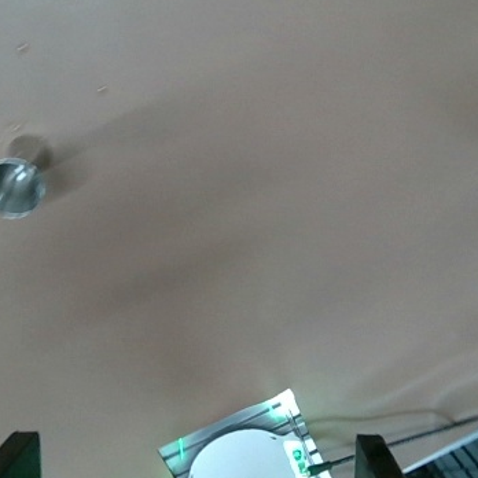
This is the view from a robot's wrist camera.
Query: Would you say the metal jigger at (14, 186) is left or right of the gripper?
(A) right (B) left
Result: B
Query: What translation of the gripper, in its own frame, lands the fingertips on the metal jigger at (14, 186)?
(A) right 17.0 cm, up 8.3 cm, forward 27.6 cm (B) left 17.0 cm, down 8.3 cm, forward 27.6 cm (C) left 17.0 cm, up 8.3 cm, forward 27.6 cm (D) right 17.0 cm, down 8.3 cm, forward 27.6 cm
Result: C
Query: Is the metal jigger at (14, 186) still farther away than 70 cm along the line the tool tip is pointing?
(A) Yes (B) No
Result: B
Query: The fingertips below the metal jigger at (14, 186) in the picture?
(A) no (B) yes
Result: B
